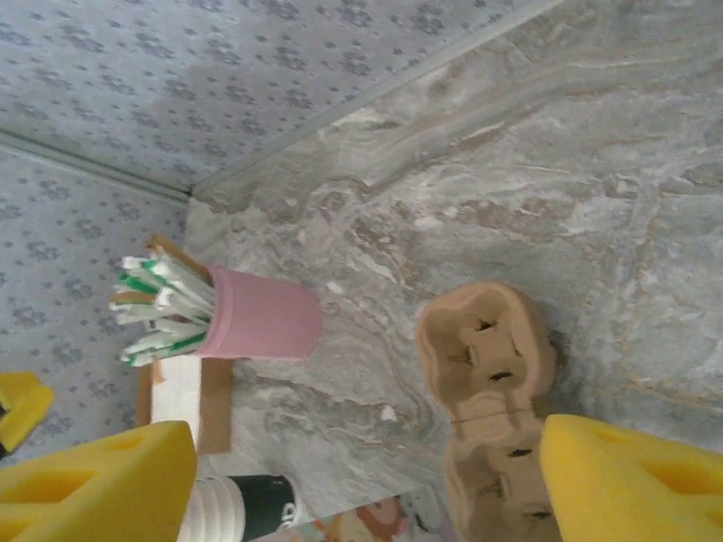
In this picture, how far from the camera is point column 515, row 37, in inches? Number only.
18.7
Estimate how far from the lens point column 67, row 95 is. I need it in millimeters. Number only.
658
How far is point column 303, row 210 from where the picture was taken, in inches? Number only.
26.1
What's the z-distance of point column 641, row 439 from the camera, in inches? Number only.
3.0
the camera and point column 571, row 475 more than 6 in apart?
no
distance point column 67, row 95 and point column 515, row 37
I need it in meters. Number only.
0.639
